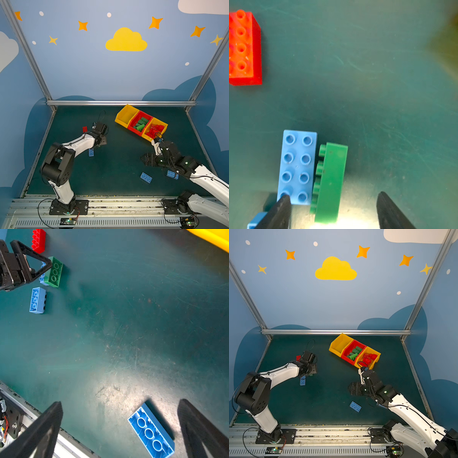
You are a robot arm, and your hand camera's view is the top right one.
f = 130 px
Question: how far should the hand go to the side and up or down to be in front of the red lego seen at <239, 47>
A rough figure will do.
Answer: left 3 in and up 4 in

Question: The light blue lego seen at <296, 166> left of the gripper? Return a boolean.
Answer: true

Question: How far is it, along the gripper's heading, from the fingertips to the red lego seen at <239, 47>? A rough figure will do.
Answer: 3 in

